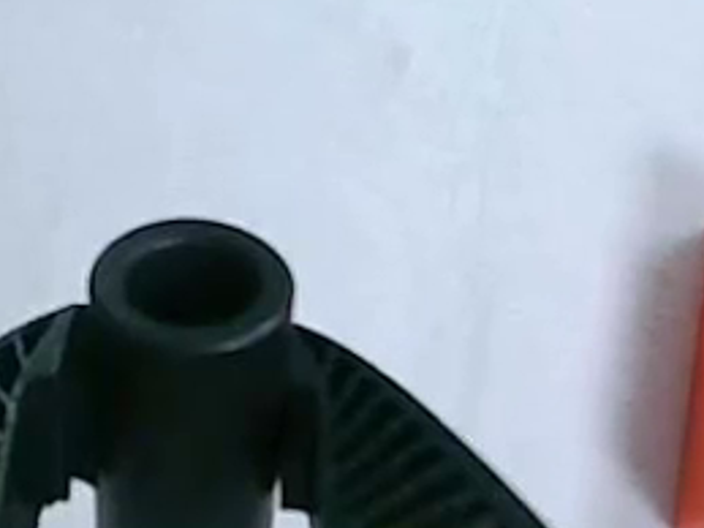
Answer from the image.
> Camera-to-black sleeve near (194, 450) range, in cm?
about 12.6 cm
> Camera-to-spot at (262, 496) range, in cm?
about 13.6 cm
> Camera-to-spot at (482, 488) range, in cm?
about 10.9 cm
> Camera-to-spot at (245, 442) range, in cm?
about 12.8 cm
> Camera-to-spot at (303, 385) range, in cm?
about 12.7 cm
> Camera-to-spot at (574, 74) range, in cm?
about 38.9 cm
